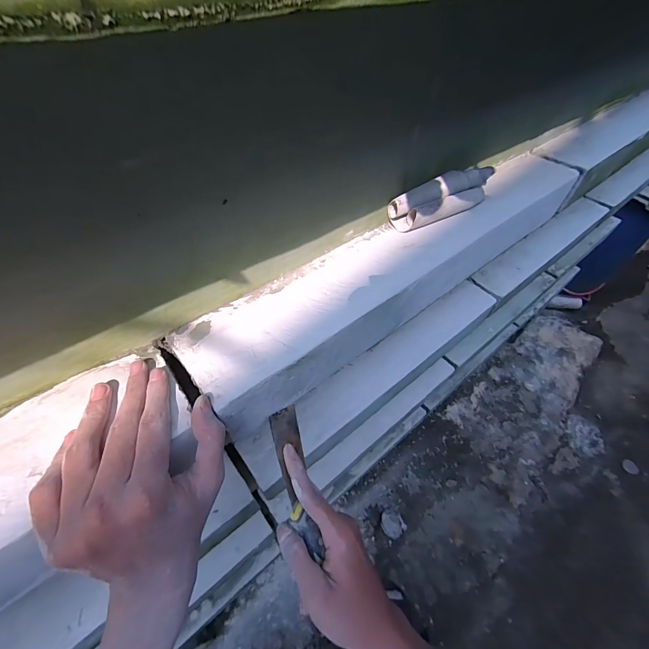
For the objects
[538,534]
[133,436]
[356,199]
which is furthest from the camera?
[538,534]

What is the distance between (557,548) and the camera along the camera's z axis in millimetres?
1356

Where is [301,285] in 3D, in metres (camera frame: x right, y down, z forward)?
(-0.023, -0.039, 0.314)

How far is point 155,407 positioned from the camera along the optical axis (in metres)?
0.22

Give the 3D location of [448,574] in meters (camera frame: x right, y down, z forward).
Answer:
(0.499, 1.006, 1.281)

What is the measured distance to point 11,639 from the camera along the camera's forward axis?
0.35 m

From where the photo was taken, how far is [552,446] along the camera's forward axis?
1634 millimetres

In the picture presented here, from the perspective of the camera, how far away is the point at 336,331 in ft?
0.92

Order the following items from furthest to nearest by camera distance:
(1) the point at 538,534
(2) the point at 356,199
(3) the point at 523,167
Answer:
(1) the point at 538,534 → (3) the point at 523,167 → (2) the point at 356,199

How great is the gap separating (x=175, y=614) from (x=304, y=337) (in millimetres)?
214

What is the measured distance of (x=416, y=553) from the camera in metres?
1.32

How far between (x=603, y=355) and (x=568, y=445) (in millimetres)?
772

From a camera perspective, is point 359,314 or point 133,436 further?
point 359,314

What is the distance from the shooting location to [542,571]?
1.30m

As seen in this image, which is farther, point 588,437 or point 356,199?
point 588,437

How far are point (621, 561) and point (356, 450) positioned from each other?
4.673ft

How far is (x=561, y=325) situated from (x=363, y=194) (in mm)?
2337

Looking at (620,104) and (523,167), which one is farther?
(620,104)

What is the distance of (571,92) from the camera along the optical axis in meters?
0.47

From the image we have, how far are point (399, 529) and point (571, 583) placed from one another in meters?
0.70

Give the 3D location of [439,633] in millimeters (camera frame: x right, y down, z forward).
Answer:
(417, 1117, 1151)

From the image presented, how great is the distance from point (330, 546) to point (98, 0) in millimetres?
336

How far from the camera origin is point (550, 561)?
4.354 feet
